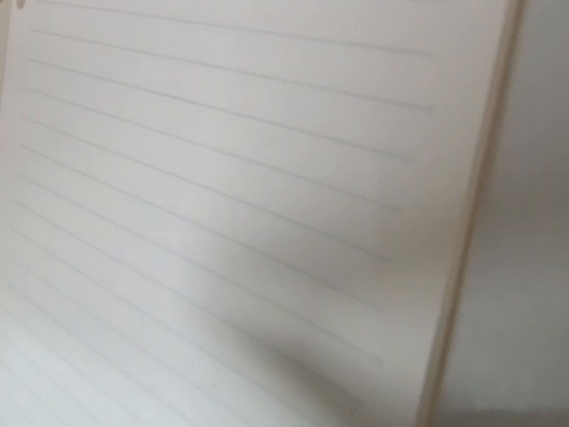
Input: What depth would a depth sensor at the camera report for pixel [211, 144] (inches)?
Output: Roughly 4.8 inches
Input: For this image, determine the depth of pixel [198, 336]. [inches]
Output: Roughly 5.0 inches
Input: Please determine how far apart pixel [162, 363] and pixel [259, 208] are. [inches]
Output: Roughly 1.8 inches
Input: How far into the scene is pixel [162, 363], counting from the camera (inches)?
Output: Roughly 5.3 inches
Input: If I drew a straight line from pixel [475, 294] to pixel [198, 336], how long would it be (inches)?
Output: Roughly 2.3 inches
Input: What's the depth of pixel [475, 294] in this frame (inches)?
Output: Roughly 3.8 inches
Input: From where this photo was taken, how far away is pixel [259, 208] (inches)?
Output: Roughly 4.6 inches
